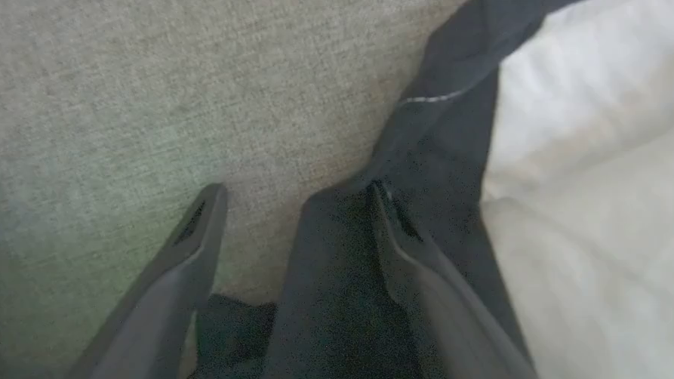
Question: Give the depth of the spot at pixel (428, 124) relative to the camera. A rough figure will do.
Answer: 10 centimeters.

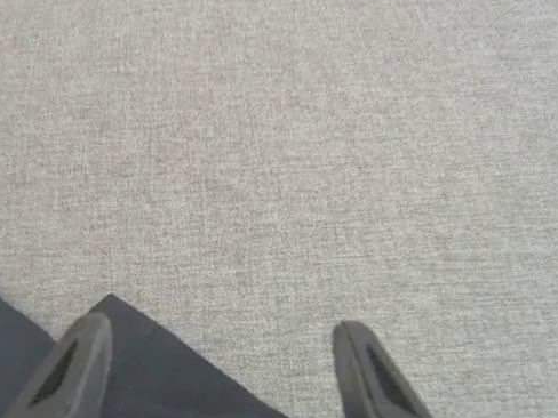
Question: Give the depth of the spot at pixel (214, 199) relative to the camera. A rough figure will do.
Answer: 18 centimeters.

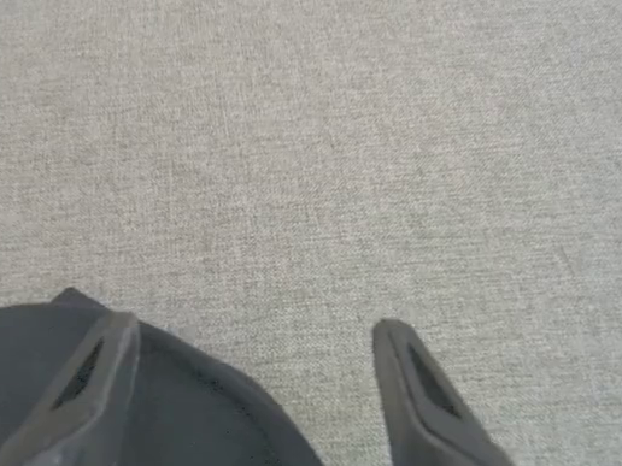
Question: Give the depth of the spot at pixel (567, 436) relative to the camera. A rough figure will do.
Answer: 15 centimeters.

